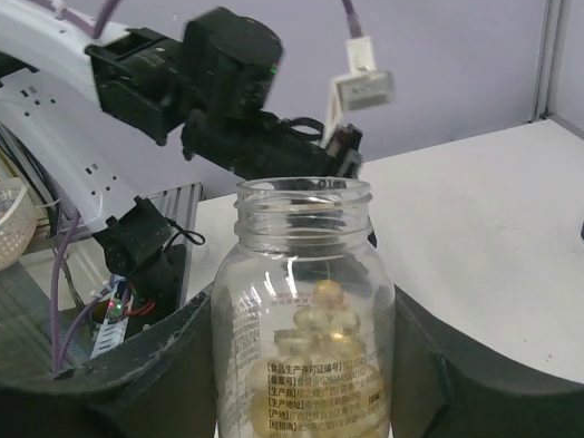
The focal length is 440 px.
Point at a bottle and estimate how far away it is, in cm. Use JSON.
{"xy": [303, 293], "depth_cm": 10.7}
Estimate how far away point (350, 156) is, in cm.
33.5
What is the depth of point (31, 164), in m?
0.803
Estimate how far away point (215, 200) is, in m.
0.832
